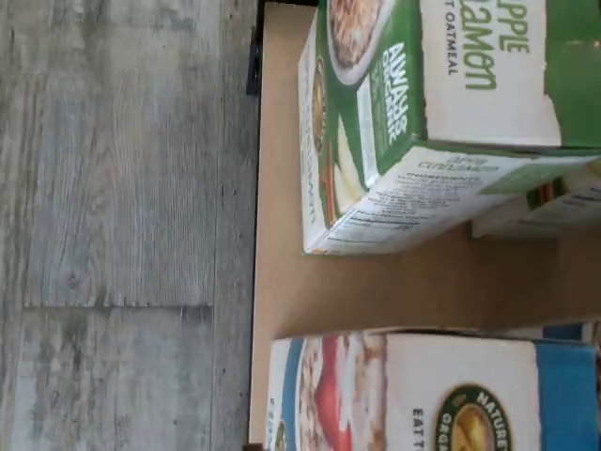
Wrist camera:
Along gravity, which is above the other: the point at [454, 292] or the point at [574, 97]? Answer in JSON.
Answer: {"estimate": "point at [574, 97]"}
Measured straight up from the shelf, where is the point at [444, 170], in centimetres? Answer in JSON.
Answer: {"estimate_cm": 18.2}
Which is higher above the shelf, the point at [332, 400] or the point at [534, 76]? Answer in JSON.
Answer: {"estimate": "point at [534, 76]"}
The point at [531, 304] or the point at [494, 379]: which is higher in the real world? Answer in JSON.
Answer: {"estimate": "point at [494, 379]"}
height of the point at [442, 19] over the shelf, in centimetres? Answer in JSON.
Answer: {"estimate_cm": 20.3}
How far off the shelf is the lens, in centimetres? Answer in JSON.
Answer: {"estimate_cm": 34.8}
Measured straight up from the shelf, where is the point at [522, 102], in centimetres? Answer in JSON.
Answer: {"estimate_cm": 20.1}
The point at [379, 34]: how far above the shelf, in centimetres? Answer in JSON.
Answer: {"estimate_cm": 18.3}
